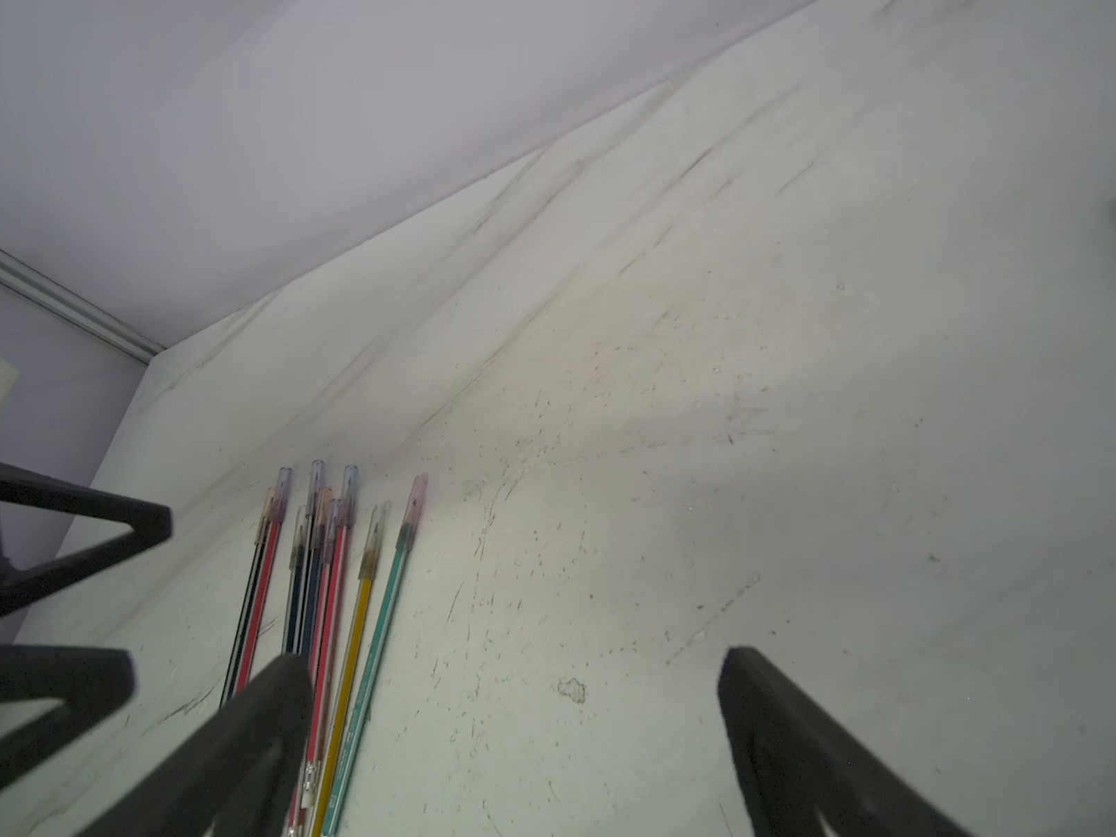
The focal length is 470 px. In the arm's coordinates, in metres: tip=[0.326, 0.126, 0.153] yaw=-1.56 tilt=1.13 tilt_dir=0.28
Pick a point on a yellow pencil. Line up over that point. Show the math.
Yellow pencil: at (380, 510)
Spot straight below the gripper: (681, 716)
Gap right in the image ≈ -0.186 m
Gap up in the image ≈ 0.121 m
Image right, in the arm's axes = (cos(yaw), sin(yaw)) = (cos(-1.56), sin(-1.56)) = (0.011, -1.000)
Image up, in the arm's axes = (-sin(yaw), cos(yaw)) = (1.000, 0.011)
Move = gap right × image right + gap up × image up = -0.186 × (0.011, -1.000) + 0.121 × (1.000, 0.011) = (0.119, 0.187) m
Goal = tip + move = (0.326, 0.126) + (0.119, 0.187) = (0.445, 0.313) m
Distance to move = √(0.119² + 0.187²) = 0.222 m
Lined up already (within 0.02 m)? 0.222 ≥ 0.02, so no
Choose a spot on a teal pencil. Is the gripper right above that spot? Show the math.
Teal pencil: at (422, 480)
Spot straight below the gripper: (681, 716)
Gap right in the image ≈ -0.151 m
Gap up in the image ≈ 0.136 m
Image right, in the arm's axes = (cos(yaw), sin(yaw)) = (cos(-1.56), sin(-1.56)) = (0.011, -1.000)
Image up, in the arm's axes = (-sin(yaw), cos(yaw)) = (1.000, 0.011)
Move = gap right × image right + gap up × image up = -0.151 × (0.011, -1.000) + 0.136 × (1.000, 0.011) = (0.134, 0.152) m
Goal = tip + move = (0.326, 0.126) + (0.134, 0.152) = (0.460, 0.278) m
Distance to move = √(0.134² + 0.152²) = 0.203 m
Lined up (within 0.02 m)? 0.203 ≥ 0.02, so no
